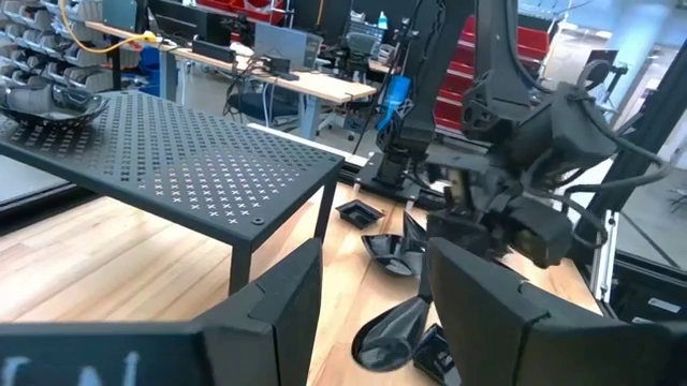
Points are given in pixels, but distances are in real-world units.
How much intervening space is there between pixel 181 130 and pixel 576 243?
0.66m

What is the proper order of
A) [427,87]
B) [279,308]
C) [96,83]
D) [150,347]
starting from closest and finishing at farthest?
[150,347] → [279,308] → [427,87] → [96,83]

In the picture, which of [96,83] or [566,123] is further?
[96,83]

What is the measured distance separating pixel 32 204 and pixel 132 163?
0.23 m

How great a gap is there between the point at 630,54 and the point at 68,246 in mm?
4635

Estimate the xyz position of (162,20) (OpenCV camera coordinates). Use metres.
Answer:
(-1.291, -1.236, 2.419)

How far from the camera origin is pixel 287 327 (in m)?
0.07

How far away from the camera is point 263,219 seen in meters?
0.26

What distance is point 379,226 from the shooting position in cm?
57.6

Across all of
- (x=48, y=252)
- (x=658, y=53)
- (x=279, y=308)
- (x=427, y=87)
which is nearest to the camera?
(x=279, y=308)

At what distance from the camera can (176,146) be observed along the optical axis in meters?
0.34

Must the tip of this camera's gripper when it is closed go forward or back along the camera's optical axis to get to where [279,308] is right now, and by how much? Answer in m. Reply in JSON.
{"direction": "back", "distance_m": 0.046}

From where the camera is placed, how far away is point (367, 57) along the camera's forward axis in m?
2.80

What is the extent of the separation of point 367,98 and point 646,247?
2771 millimetres

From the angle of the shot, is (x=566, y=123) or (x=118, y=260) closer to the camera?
(x=566, y=123)

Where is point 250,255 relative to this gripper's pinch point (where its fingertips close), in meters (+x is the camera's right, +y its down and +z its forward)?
(-0.077, 0.023, 0.134)

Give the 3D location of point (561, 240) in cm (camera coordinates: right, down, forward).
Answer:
(19.3, 4.0, 30.8)

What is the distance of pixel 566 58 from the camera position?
3541 millimetres

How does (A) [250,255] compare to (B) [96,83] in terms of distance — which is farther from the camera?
(B) [96,83]

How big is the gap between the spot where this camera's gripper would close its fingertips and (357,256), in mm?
383

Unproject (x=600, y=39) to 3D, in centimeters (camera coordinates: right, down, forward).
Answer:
(254.5, -157.6, 343.8)

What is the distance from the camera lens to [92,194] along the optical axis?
473 mm

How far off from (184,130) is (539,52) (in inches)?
163.20

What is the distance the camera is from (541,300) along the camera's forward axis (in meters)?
0.07

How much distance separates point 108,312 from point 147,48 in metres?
3.47

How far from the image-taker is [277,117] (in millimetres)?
2705

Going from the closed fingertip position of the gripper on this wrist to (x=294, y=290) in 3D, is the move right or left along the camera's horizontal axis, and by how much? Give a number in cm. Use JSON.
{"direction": "left", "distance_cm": 2.1}
